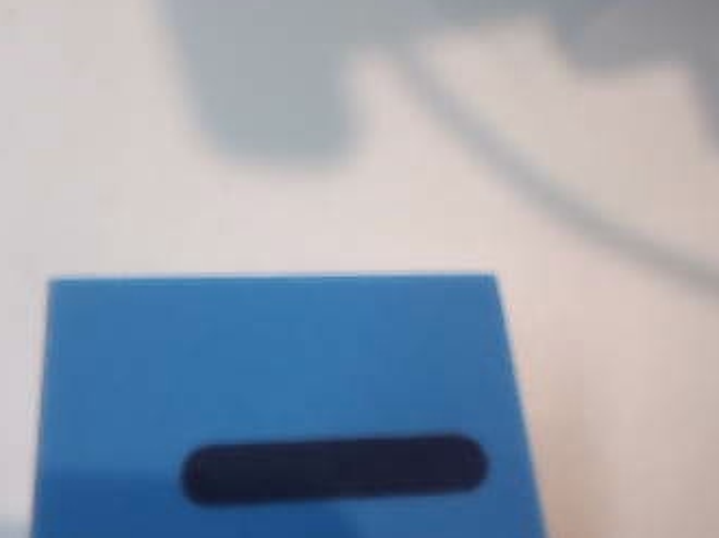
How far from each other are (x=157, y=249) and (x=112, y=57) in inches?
1.36

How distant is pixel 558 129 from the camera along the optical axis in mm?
172

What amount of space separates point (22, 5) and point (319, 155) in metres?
0.056

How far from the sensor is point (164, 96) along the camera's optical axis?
6.66 inches

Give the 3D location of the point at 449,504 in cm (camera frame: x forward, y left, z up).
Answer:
(9.9, -0.9, -2.4)

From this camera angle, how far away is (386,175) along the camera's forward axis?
0.552ft

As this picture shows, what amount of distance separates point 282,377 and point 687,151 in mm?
99

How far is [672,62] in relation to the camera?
0.578 feet

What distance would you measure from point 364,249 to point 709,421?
6.4 centimetres

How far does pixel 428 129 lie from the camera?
0.171 meters

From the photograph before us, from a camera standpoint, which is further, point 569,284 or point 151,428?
point 569,284

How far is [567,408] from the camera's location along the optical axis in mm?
160

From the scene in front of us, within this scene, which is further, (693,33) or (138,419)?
(693,33)

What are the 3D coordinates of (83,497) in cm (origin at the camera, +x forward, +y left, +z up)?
(9.6, 2.7, -2.2)

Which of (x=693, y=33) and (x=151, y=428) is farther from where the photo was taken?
(x=693, y=33)

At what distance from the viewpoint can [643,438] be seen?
0.523 ft

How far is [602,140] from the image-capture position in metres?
0.172

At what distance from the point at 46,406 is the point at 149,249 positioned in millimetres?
64

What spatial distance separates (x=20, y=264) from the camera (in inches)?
6.33

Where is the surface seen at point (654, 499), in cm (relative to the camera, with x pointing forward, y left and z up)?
(15.7, -4.8, -3.7)

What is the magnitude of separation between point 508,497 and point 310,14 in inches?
4.07
